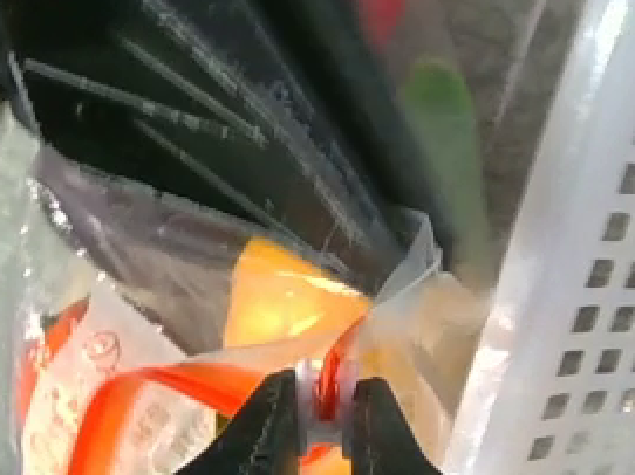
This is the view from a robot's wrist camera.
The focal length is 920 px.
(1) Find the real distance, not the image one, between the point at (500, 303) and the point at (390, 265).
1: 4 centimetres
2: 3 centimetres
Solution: 1
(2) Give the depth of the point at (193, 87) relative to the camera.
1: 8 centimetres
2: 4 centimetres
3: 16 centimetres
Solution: 3
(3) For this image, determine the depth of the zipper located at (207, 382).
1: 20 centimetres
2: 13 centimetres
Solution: 1
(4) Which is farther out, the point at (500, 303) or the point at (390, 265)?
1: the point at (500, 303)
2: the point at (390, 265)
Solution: 1
